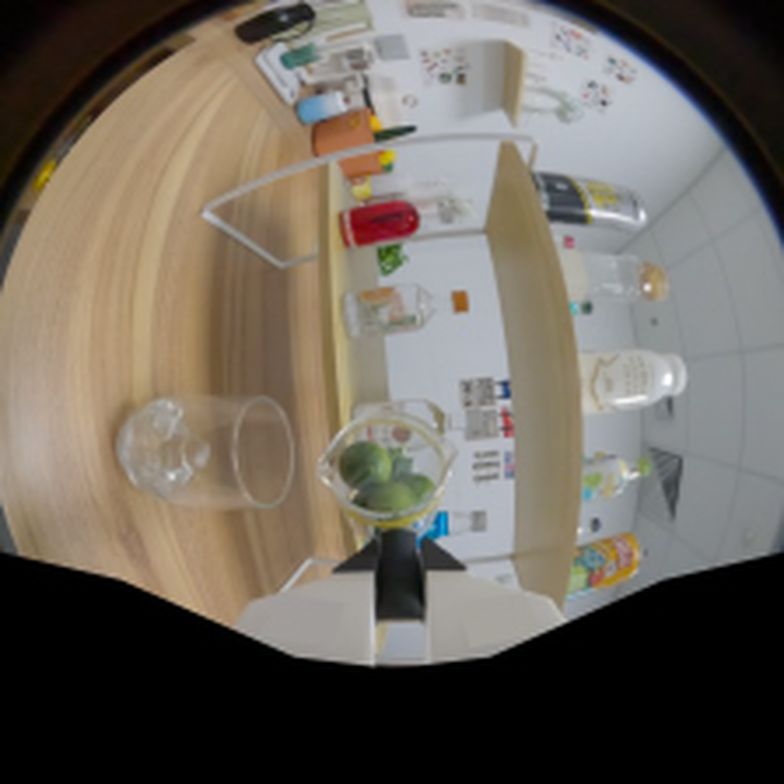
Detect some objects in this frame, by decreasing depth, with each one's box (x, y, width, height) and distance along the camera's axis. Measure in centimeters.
1. wooden shelf: [322, 144, 259, 462], 23.5 cm
2. red bottle: [340, 200, 80, 48], 23.0 cm
3. clear glass bottle: [343, 284, 126, 56], 22.3 cm
4. clear glass bottle: [581, 452, 70, 48], 19.9 cm
5. clear glass bottle: [560, 248, 108, 56], 19.5 cm
6. white bottle: [578, 350, 108, 66], 18.8 cm
7. clear glass cup: [116, 396, 178, 115], 13.0 cm

